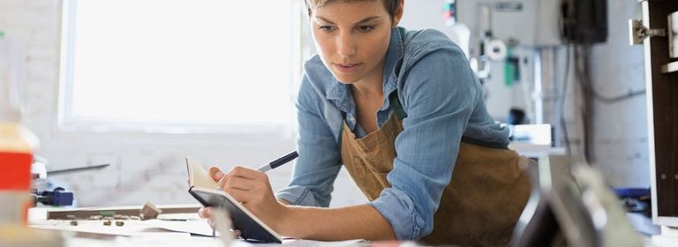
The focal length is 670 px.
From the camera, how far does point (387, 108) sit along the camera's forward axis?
44.4 inches

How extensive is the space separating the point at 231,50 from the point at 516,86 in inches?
50.8

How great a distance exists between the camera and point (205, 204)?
37.7 inches

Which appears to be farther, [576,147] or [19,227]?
[576,147]

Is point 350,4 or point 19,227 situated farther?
point 350,4

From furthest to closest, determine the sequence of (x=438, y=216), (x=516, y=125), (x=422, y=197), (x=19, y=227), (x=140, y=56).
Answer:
(x=140, y=56) > (x=516, y=125) > (x=438, y=216) > (x=422, y=197) > (x=19, y=227)

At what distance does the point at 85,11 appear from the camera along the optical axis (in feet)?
9.11

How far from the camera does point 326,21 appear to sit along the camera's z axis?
108cm

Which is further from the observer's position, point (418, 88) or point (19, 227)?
point (418, 88)

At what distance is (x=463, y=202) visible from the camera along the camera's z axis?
1154mm

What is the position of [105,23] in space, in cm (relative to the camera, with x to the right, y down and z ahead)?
(-97, -42, 281)

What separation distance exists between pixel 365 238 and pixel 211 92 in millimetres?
2094

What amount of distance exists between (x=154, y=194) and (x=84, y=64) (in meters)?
0.62

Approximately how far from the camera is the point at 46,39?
261 centimetres

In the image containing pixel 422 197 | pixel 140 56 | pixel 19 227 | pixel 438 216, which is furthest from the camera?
pixel 140 56

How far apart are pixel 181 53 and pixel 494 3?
133 cm

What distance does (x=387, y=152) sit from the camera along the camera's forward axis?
1150 millimetres

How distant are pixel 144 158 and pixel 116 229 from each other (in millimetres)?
1759

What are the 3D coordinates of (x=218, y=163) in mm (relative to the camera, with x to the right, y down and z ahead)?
(-493, 164, 2764)

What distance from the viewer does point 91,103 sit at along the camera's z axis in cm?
280

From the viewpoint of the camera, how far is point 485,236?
3.83ft

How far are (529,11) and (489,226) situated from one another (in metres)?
1.61

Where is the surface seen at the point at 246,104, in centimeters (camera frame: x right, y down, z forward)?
(-41, -8, 299)
